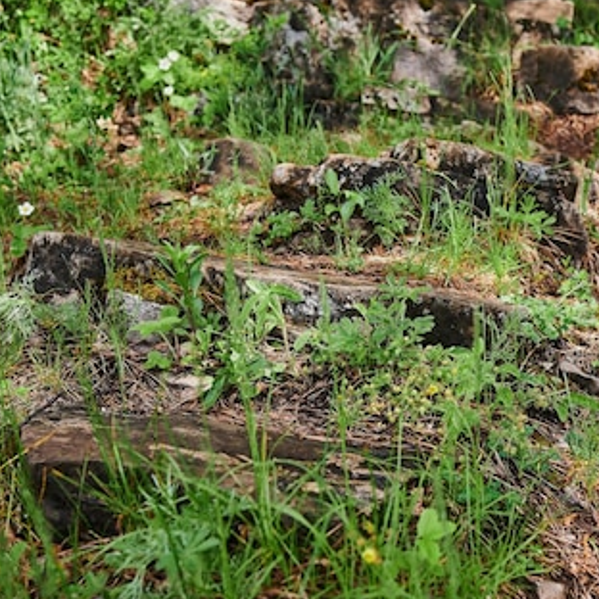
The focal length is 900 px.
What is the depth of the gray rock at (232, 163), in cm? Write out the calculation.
Endpoints: (201, 161), (271, 158)
Real span ≈ 33.2 cm
Span in the image = √((271 − 201)² + (161 − 158)²) = 70 px
Distance = focal length × real span ÷ span in the image = 900 × 33.2 ÷ 70 = 426.9 cm
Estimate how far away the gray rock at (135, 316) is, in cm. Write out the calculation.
Endpoints: (136, 294), (136, 344)
Real span ≈ 16.6 cm
Span in the image = 344 − 294 = 50 px
Distance = focal length × real span ÷ span in the image = 900 × 16.6 ÷ 50 = 298.8 cm
